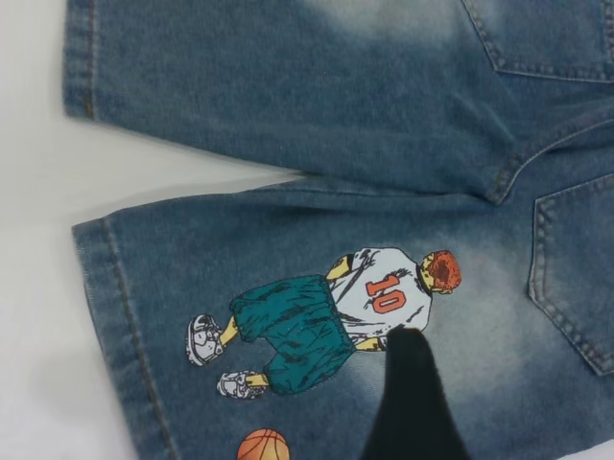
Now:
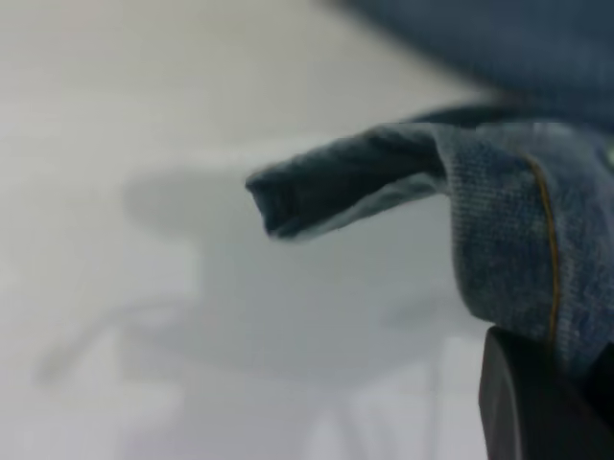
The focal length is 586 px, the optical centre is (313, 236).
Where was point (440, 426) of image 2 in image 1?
out of view
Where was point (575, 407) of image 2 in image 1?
on the gripper
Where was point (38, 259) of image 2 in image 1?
out of view
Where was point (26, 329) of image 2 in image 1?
out of view
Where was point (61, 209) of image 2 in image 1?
out of view
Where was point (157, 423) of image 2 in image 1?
out of view
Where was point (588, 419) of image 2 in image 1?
on the gripper
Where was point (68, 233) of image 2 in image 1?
out of view
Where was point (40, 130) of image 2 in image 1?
out of view
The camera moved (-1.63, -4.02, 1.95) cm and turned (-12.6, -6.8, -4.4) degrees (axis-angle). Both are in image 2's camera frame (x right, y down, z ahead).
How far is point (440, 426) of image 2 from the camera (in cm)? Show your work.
Match in image 1: out of view, so can't triangulate
Estimated depth: about 27.0 cm
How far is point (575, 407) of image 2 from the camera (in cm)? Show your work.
Match in image 1: it moves with the camera, so can't triangulate
Estimated depth: about 9.4 cm
